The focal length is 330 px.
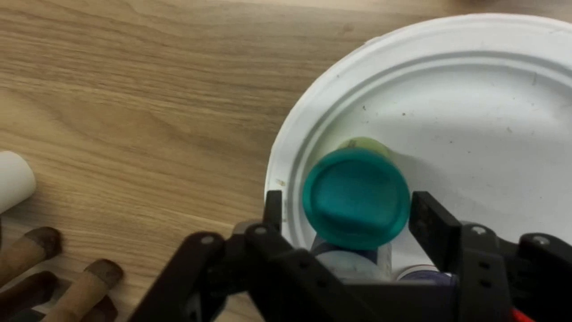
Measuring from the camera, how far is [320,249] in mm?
172

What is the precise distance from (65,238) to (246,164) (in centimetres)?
20.7

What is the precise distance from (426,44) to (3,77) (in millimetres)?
308

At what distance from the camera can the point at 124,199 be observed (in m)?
0.268

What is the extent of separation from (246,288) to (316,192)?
2.31 inches

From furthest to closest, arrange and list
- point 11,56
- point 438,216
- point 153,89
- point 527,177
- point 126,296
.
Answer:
1. point 126,296
2. point 11,56
3. point 153,89
4. point 527,177
5. point 438,216

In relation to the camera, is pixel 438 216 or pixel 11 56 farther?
pixel 11 56

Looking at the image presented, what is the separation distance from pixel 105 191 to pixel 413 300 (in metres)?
0.259

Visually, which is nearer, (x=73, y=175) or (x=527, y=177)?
(x=527, y=177)

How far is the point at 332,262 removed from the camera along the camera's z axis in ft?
0.519

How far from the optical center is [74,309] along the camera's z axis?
0.261 metres

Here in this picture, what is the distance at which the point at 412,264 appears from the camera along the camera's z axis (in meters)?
0.213

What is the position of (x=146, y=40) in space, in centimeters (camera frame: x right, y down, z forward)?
(-9.3, -8.0, 21.5)

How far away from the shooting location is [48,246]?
0.964 feet

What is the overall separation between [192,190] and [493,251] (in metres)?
0.196

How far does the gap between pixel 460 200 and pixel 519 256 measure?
83 mm

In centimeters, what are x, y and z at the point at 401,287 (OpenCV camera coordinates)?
(3.3, 3.6, 9.5)

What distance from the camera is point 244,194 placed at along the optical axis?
0.235m

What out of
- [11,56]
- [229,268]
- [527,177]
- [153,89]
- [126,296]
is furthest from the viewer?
[126,296]

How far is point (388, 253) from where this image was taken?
0.551ft

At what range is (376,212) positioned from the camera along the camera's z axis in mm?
155

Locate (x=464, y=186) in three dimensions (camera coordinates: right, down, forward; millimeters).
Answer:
(102, 14, 191)

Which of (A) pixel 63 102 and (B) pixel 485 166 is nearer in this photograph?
(B) pixel 485 166
